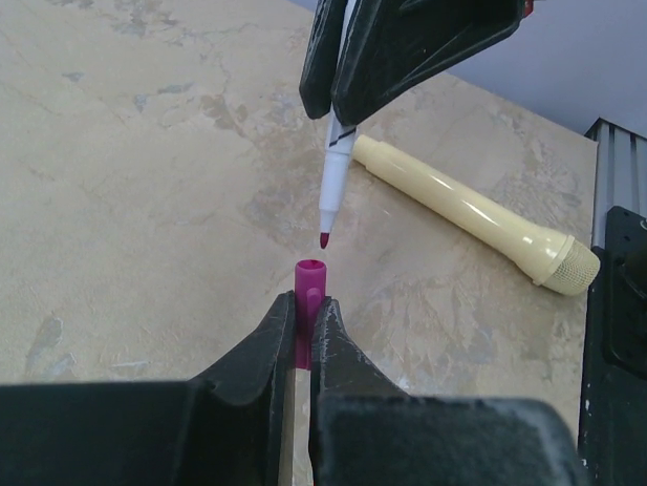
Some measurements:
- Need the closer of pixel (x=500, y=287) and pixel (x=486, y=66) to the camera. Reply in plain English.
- That's pixel (x=500, y=287).
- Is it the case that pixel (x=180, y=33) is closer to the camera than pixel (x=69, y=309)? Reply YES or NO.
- NO
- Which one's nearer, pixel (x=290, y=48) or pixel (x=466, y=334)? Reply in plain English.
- Going with pixel (x=466, y=334).
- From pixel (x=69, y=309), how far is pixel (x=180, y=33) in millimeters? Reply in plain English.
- Around 371 mm.
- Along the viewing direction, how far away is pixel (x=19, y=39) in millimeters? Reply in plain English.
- That's 418 mm.
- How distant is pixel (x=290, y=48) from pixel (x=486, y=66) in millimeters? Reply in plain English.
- ~276 mm
